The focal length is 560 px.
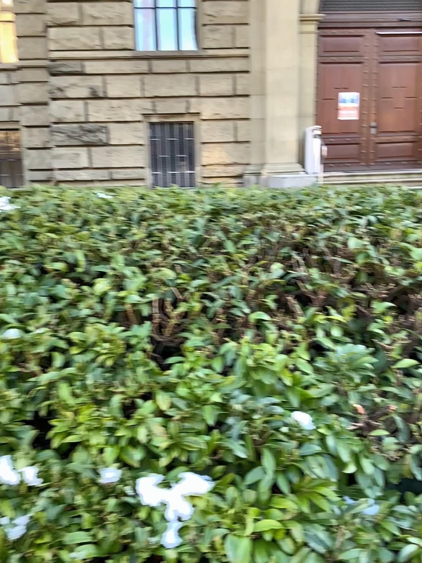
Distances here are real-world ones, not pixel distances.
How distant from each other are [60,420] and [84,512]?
26cm

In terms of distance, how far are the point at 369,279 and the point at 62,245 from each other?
4.08ft

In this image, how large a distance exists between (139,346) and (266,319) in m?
0.43

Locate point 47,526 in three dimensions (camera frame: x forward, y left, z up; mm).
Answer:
(1278, 376, -561)

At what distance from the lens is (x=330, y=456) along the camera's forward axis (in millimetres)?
1430

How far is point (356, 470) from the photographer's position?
4.62 ft

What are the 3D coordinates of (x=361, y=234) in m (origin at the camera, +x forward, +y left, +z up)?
(2.32, -0.62, 0.19)

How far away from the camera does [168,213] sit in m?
2.33

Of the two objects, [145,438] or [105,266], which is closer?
[145,438]

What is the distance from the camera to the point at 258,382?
159cm

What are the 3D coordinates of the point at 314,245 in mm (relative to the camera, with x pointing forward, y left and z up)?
(2288, -421, 147)

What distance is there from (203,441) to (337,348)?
508mm

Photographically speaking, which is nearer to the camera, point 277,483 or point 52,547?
point 52,547

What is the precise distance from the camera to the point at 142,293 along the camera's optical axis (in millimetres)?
1933

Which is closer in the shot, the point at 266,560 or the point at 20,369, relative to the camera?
the point at 266,560

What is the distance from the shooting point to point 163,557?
4.16ft

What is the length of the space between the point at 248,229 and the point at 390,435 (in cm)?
108

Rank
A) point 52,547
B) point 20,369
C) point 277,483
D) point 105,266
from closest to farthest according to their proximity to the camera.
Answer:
1. point 52,547
2. point 277,483
3. point 20,369
4. point 105,266

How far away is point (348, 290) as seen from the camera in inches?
92.7

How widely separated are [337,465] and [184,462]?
39 cm

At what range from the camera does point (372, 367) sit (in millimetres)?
1781

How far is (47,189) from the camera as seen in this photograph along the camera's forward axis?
2.50 metres

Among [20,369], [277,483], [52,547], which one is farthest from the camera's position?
[20,369]
